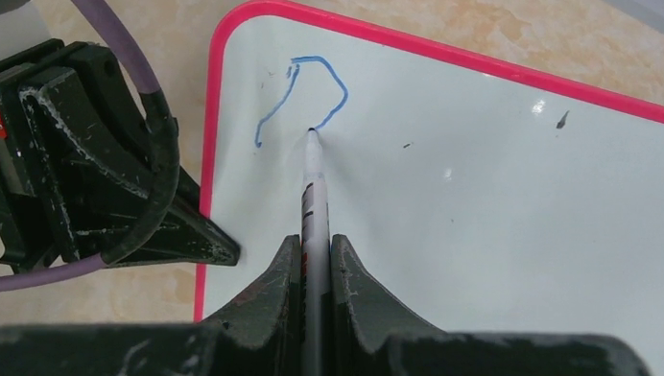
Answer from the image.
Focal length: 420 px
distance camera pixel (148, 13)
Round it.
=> 0.40 meters
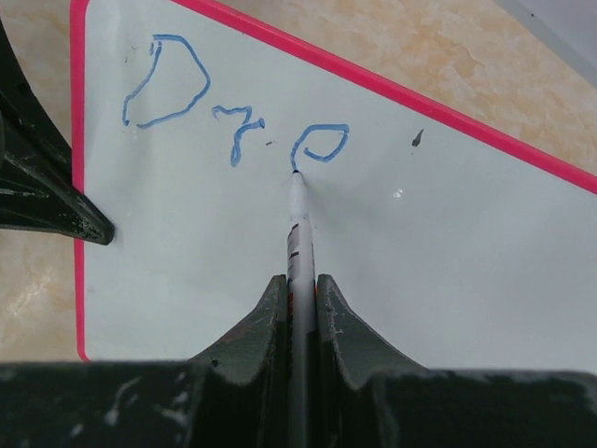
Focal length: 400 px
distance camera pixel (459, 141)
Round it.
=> 0.16 meters
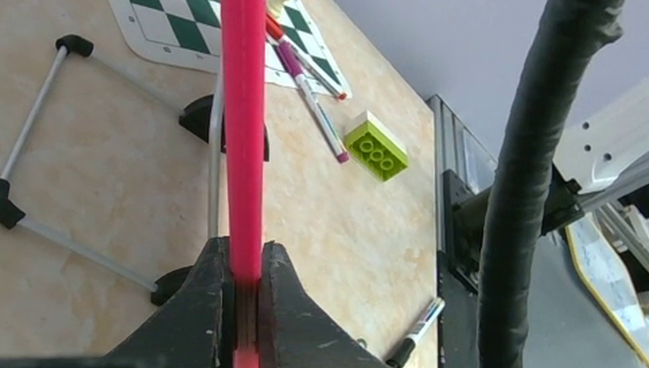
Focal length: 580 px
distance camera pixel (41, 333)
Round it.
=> 0.25 meters
